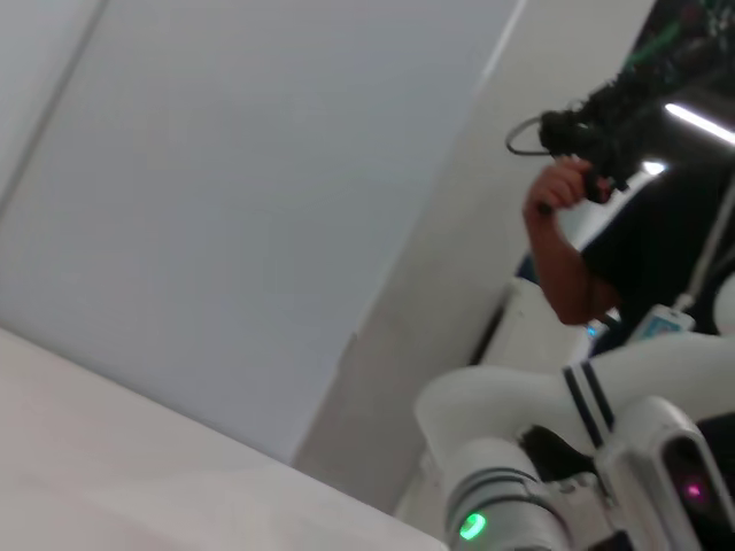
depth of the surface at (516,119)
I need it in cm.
Approximately 163.2 cm
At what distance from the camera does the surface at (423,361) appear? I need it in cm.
Approximately 164.9 cm
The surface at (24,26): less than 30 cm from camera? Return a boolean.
False
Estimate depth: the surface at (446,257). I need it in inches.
Approximately 64.3 in
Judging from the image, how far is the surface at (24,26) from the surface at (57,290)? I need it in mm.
Approximately 259 mm
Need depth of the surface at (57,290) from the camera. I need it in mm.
Approximately 729 mm
